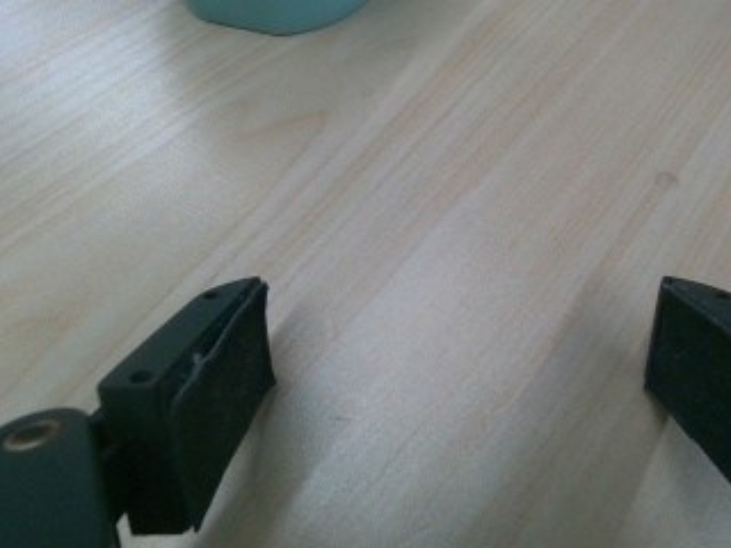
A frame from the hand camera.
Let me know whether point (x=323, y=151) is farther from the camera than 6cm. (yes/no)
Yes
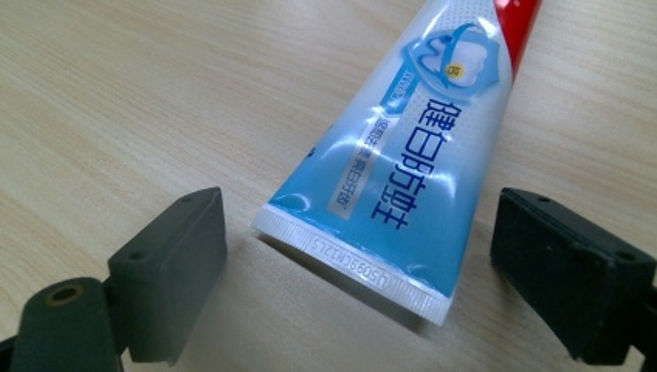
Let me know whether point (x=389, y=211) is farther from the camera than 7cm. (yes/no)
Yes
